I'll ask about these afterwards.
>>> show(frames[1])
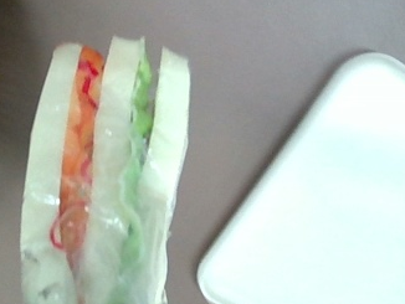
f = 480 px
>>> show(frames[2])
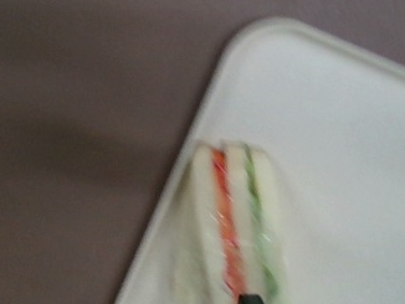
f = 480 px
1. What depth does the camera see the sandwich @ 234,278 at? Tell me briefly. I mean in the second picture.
11.3 inches, roughly.
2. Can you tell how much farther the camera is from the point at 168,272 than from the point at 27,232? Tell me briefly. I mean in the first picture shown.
Roughly 12.6 inches farther from the camera.
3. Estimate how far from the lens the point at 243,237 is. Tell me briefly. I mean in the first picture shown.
Depth: 17.5 inches.
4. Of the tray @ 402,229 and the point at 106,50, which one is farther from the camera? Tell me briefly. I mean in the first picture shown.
The tray @ 402,229, I'd say.
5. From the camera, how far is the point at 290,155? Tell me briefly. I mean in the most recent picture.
Maybe 12.3 inches.
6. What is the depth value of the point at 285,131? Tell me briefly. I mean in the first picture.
About 16.3 inches from the camera.
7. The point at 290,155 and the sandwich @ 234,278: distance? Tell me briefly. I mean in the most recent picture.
My estimate is 3.3 inches.
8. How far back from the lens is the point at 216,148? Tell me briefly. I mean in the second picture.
It's 12.1 inches away.
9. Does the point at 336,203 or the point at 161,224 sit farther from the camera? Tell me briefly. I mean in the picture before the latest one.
The point at 336,203 is the farther one.
